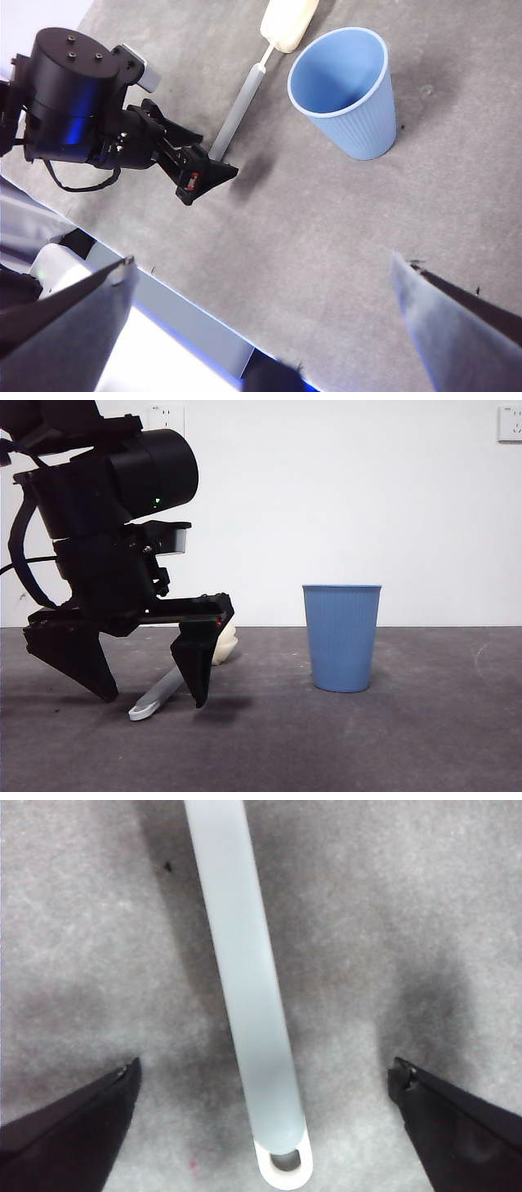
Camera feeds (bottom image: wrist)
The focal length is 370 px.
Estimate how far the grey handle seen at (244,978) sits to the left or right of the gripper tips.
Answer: Left 0.8 cm.
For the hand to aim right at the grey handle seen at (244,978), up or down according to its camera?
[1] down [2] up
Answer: [2] up
